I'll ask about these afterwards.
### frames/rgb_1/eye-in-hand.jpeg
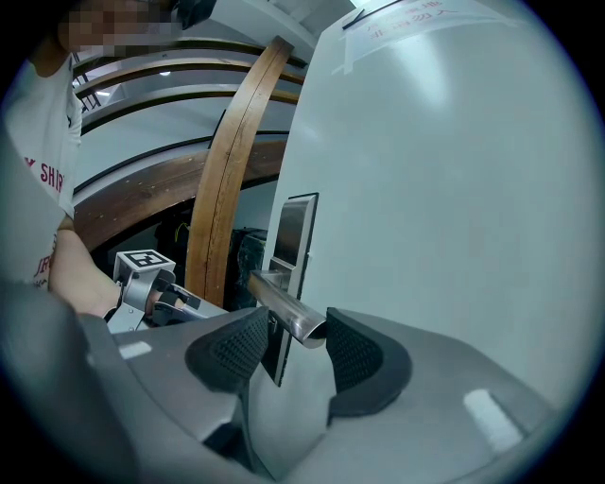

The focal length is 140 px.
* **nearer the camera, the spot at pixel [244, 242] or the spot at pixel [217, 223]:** spot at pixel [217, 223]
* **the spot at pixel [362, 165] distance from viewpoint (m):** 0.152
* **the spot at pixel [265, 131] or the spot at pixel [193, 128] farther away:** spot at pixel [265, 131]
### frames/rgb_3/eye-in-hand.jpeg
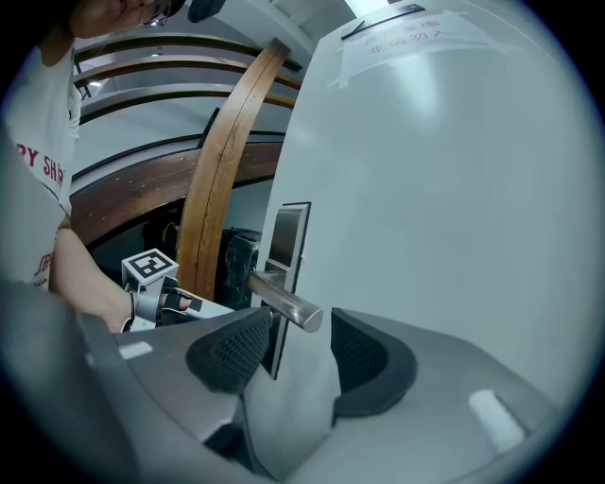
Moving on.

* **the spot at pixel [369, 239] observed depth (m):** 0.153
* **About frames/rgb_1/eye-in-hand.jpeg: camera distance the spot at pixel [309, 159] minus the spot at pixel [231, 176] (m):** -0.273
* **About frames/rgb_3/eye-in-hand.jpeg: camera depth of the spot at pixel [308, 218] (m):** 0.217
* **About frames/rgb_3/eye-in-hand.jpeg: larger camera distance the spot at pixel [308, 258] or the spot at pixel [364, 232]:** spot at pixel [308, 258]
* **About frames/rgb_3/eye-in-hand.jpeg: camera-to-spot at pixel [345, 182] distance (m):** 0.184
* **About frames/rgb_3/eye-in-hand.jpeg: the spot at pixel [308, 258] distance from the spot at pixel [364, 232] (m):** 0.087
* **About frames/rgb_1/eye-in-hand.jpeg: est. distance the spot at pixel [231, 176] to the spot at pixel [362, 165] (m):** 0.518
